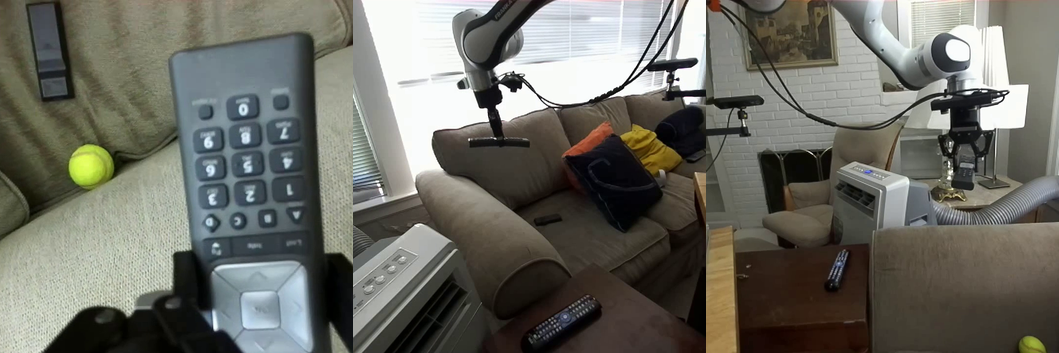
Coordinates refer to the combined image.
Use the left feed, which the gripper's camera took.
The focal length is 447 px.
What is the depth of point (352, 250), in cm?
38.4
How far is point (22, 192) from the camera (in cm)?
66.2
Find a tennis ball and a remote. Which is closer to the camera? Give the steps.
Tennis ball: pixel (90, 166), depth ≈ 61.9 cm
Remote: pixel (247, 153), depth ≈ 14.6 cm
Depths: 14.6 < 61.9
Closer to the camera: remote
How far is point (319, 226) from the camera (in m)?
0.149
